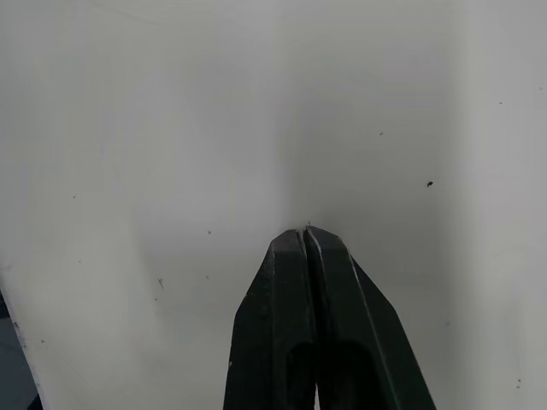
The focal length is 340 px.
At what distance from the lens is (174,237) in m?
0.106

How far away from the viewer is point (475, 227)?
0.316 ft

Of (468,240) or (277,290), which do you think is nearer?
(277,290)

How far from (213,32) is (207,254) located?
6.4cm

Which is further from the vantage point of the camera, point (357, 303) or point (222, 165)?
point (222, 165)

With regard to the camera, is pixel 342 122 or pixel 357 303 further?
pixel 342 122

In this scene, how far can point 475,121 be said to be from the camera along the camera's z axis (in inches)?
3.54

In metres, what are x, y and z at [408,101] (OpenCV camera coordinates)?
(0.036, -0.029, 0.090)

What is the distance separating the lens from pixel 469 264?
99 mm

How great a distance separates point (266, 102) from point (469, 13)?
0.057 m

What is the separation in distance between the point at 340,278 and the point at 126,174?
7.2 centimetres

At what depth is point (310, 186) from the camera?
0.096 m

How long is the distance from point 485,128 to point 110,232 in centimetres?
11.5

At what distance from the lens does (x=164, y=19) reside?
0.090 metres

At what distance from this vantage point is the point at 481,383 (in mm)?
108

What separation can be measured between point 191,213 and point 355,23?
7.1 centimetres

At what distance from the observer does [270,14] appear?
0.087 metres

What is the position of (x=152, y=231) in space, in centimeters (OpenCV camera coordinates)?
(-3.8, 0.8, 10.6)

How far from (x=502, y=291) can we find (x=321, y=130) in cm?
7.4

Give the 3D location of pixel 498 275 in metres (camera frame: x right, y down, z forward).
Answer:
(0.068, 0.021, 0.099)

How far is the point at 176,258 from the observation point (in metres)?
0.107
